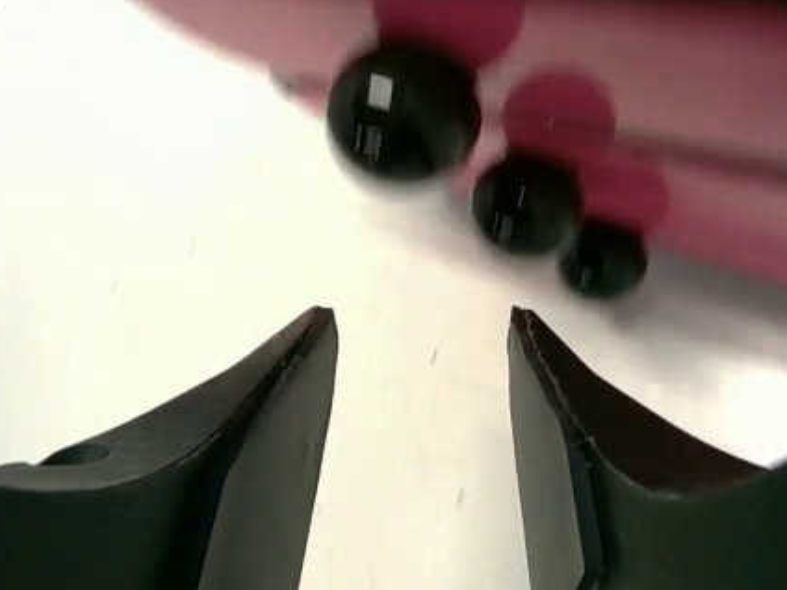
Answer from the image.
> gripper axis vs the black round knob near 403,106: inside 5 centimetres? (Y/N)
Y
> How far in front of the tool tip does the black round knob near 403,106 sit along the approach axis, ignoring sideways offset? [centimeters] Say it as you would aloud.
two centimetres
